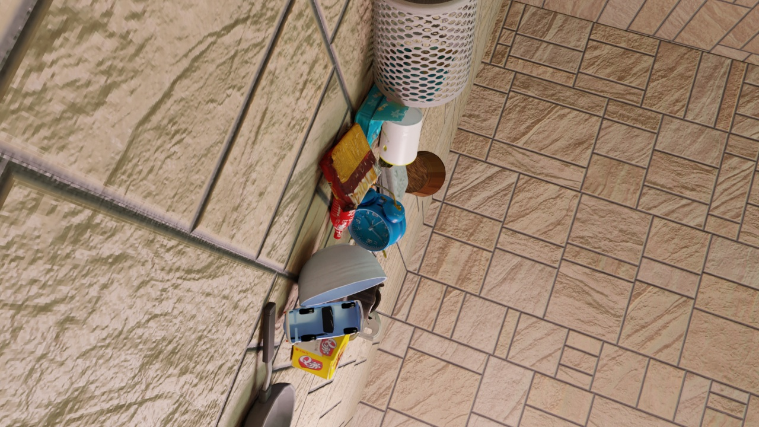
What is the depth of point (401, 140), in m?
1.09
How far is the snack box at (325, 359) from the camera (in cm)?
105.2
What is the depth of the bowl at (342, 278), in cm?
89.0
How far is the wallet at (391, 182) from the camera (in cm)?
127.7
